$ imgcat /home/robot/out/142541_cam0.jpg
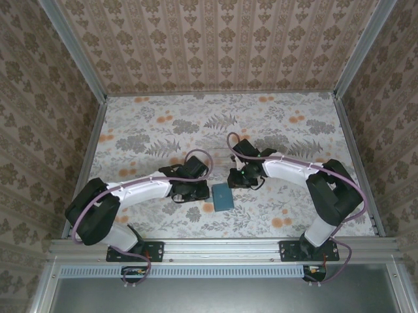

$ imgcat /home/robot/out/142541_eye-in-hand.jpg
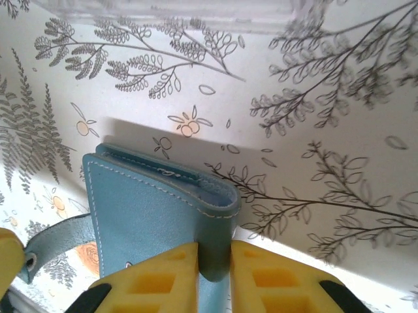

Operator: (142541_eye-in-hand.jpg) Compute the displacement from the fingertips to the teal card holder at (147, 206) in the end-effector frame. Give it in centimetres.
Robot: Shift 2.6 cm left, 1.3 cm up and 1.2 cm forward.
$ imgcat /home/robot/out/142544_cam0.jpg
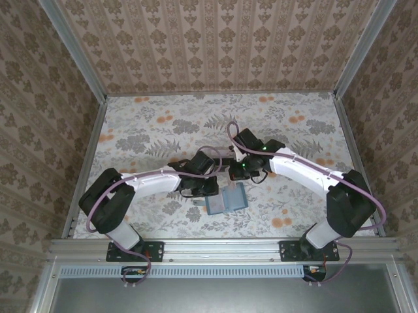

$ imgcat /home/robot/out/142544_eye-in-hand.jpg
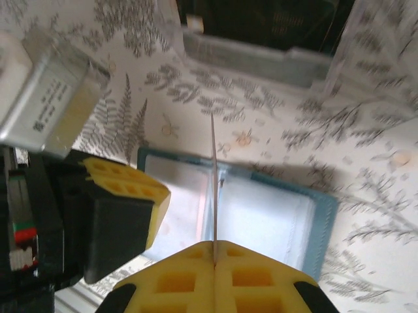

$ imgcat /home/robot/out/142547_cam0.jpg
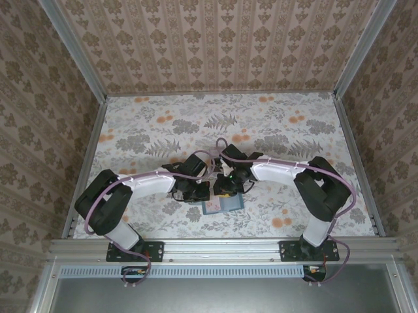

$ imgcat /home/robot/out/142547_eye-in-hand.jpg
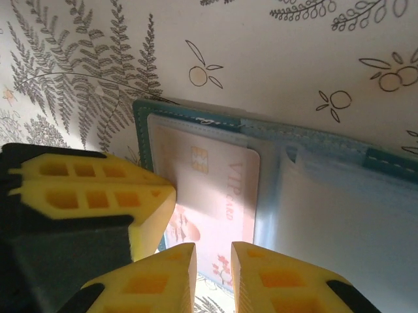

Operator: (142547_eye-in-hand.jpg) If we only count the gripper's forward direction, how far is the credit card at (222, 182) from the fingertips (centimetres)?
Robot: The credit card at (222, 182): 2.5 cm.
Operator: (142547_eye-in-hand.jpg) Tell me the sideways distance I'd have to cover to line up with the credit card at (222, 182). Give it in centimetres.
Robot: My estimate is 0.4 cm right.
